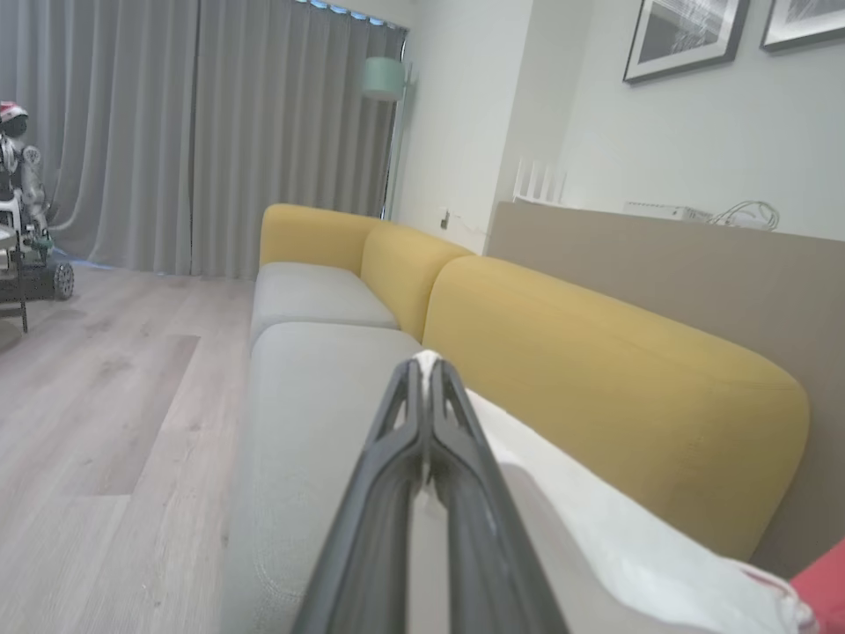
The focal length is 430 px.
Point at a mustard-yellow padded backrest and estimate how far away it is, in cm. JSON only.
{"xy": [657, 401], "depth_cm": 65.9}
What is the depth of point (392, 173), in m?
3.230
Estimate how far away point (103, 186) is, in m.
2.818
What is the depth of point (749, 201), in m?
1.044
